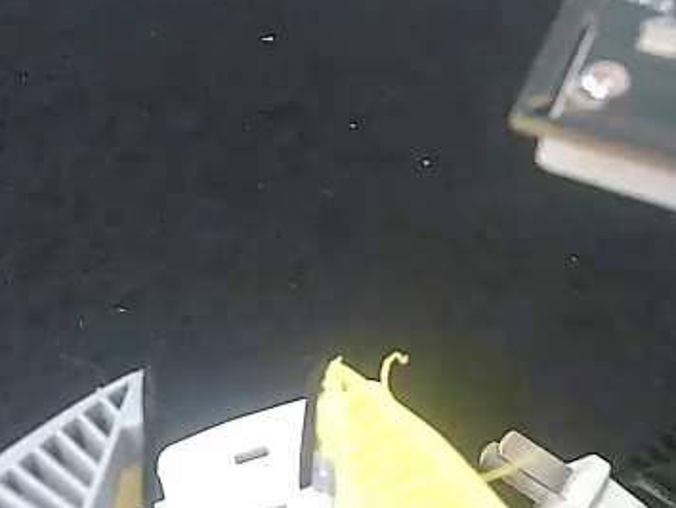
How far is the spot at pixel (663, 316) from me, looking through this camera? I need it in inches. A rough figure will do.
9
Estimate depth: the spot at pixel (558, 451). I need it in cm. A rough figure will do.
20
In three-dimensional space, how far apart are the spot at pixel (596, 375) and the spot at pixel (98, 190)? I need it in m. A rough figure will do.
0.13
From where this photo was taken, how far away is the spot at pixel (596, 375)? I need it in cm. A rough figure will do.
21
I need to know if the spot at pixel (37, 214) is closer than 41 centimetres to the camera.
yes
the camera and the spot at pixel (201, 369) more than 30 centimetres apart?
no
